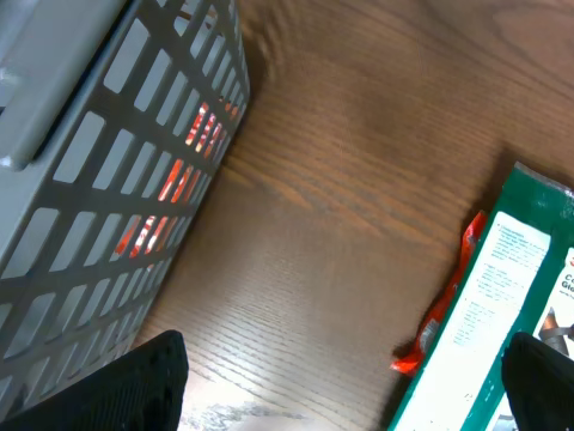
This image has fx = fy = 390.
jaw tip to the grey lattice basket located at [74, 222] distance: 12.9 centimeters
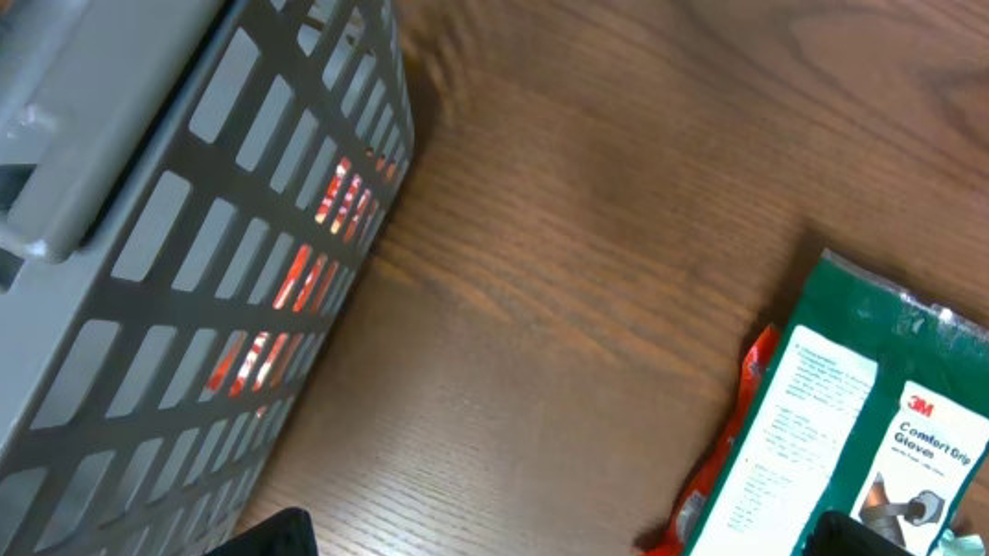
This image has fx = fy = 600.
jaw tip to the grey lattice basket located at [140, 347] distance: 12.9 centimeters
